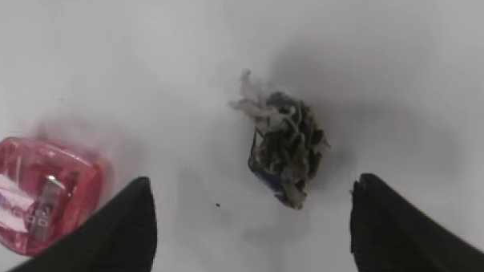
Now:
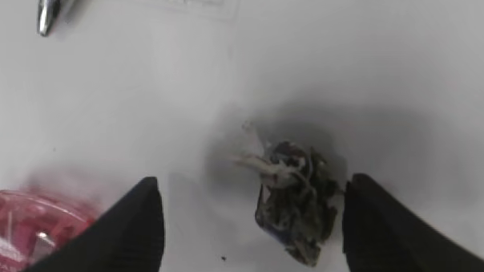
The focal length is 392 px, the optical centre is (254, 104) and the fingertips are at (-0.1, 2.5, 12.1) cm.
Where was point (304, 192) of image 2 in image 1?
[294, 136]
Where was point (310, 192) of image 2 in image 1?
[299, 137]
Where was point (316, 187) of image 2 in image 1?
[304, 133]
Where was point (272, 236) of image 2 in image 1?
[263, 181]
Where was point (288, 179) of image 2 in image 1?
[279, 123]
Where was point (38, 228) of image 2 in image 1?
[46, 171]
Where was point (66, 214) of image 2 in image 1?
[73, 159]
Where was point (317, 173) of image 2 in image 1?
[306, 121]
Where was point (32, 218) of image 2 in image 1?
[40, 162]
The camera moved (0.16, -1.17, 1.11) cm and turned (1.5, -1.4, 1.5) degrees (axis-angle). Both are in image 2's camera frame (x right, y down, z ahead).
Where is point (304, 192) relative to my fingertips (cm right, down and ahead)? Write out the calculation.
In image 1: (294, 136)
Lens distortion: small
Corrected for the turn = (294, 136) rotated by (-1.5, 1.4, -1.5) degrees = (305, 145)
Disparity in y = 145 - 192 = -47 px
Pixels from centre = 145 - 104 = 41 px
Depth = (focal length × move down - pixels from centre × move ahead) / disparity = (392 × (-1.17) - 41 × 1.11) / (-47) = (-458.64 - 45.51) / (-47) = -504.15 / (-47) = 10.7 cm
Right of the camera = (x - centre x) × depth / focal length = (304 - 254) × 10.7 / 392 = 1.4 cm
Down from the camera = (y - centre y) × depth / focal length = (192 - 104) × 10.7 / 392 = 2.4 cm
Offset = (right, down, depth) - fingertips = (1.4, 2.4, 10.7) - (-0.1, 2.5, 12.1) = (1.5, -0.1, -1.4) cm
Is that point where the fingertips would close? yes
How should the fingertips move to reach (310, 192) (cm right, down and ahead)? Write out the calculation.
In image 1: (299, 137)
Lens distortion: small
Corrected for the turn = (299, 137) rotated by (-1.5, 1.4, -1.5) degrees = (310, 146)
Disparity in y = 146 - 192 = -46 px
Pixels from centre = 146 - 104 = 42 px
Depth = (focal length × move down - pixels from centre × move ahead) / disparity = (392 × (-1.17) - 42 × 1.11) / (-46) = (-458.64 - 46.62) / (-46) = -505.26 / (-46) = 11.0 cm
Right of the camera = (x - centre x) × depth / focal length = (310 - 254) × 11.0 / 392 = 1.6 cm
Down from the camera = (y - centre y) × depth / focal length = (192 - 104) × 11.0 / 392 = 2.5 cm
Offset = (right, down, depth) - fingertips = (1.6, 2.5, 11.0) - (-0.1, 2.5, 12.1) = (1.7, 0.0, -1.1) cm
Is that point where the fingertips would close? yes
